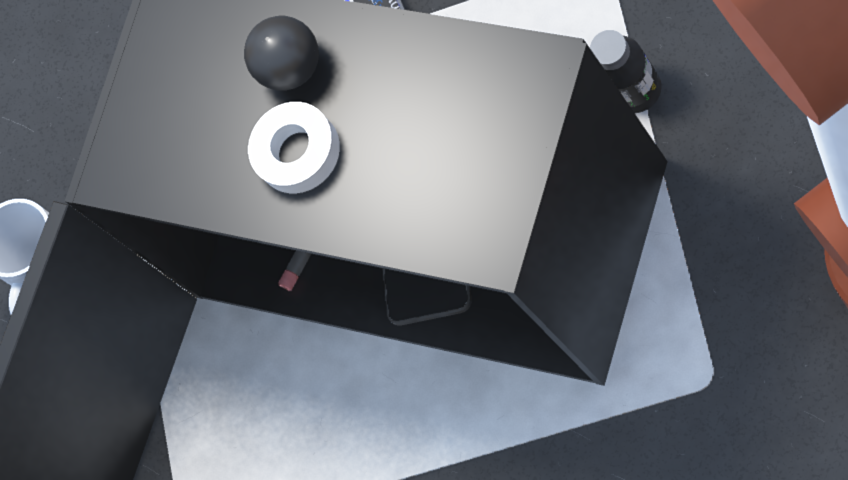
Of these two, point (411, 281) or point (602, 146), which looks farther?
point (411, 281)

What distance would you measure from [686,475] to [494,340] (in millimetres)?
199

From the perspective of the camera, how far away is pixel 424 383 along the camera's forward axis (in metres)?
2.11

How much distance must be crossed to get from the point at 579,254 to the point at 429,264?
14.3cm

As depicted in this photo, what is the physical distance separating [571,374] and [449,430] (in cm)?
11.3

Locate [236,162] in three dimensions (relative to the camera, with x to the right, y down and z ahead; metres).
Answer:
(-0.143, -0.059, 1.939)

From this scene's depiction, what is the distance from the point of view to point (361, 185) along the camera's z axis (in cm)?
189.8

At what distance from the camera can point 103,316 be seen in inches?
81.16

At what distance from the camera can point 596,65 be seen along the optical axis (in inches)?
74.89

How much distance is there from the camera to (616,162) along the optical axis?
1.98 meters

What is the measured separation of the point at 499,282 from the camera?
1.84 metres

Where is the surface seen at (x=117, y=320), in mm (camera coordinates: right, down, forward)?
(-251, 66, 2083)

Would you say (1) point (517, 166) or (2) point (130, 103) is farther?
(2) point (130, 103)

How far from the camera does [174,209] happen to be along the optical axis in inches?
76.50

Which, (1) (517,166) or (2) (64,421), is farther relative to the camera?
(2) (64,421)

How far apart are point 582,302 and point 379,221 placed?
0.19 m

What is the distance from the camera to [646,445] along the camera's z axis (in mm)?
2032

